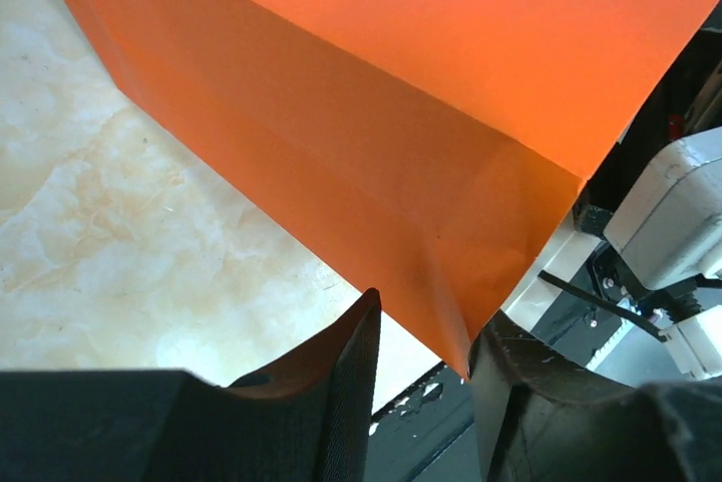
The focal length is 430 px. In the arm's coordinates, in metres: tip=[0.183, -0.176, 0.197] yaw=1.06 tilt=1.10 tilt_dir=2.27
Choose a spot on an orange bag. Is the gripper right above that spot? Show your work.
Orange bag: pixel (411, 123)
Going straight down, the gripper lands at: (270, 294)
Error right in the image ≈ -0.037 m, after correcting for the viewing angle (in raw pixels, the point is right of the landing spot)
Error up in the image ≈ 0.038 m
Image right, in the arm's axes = (cos(yaw), sin(yaw)) = (cos(1.06), sin(1.06)) = (0.489, 0.872)
Image up, in the arm's axes = (-sin(yaw), cos(yaw)) = (-0.872, 0.489)
Move = error right · image right + error up · image up = -0.037 · (0.489, 0.872) + 0.038 · (-0.872, 0.489) = (-0.051, -0.014) m
Goal = tip + move = (0.183, -0.176) + (-0.051, -0.014) = (0.132, -0.190) m
Distance to move = √((-0.051)² + (-0.014)²) = 0.053 m
Lined up (within 0.02 m)? 0.053 ≥ 0.02, so no
